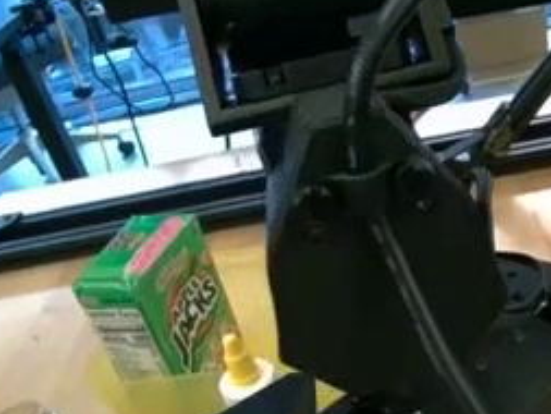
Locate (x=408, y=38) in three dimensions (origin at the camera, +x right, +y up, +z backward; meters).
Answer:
(0.043, 0.054, -0.228)

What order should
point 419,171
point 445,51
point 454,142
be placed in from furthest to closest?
point 454,142 > point 445,51 > point 419,171

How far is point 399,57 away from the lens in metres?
0.225

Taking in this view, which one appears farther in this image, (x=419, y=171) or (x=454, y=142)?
(x=454, y=142)

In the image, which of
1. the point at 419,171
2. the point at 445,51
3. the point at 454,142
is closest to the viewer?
the point at 419,171

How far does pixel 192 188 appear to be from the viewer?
0.732 meters

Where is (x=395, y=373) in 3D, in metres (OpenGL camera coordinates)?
(0.032, -0.045, -0.185)

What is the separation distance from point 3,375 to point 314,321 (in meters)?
0.460

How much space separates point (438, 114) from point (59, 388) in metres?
0.452

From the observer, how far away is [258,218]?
67.8 cm

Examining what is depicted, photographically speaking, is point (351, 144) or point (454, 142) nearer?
point (351, 144)

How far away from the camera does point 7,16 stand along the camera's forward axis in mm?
2124

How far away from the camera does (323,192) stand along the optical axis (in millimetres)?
171

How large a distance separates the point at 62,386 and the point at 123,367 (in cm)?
13.4

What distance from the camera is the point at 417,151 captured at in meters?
0.173

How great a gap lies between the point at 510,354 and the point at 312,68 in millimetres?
118

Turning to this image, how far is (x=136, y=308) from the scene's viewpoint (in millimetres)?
401

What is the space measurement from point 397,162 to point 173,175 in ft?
2.060

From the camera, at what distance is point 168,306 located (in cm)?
41.9

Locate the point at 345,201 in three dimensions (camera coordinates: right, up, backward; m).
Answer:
(0.017, 0.001, -0.172)

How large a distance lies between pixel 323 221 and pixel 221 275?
1.138 ft

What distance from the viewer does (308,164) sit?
17.3cm

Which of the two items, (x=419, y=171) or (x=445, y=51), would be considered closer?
(x=419, y=171)
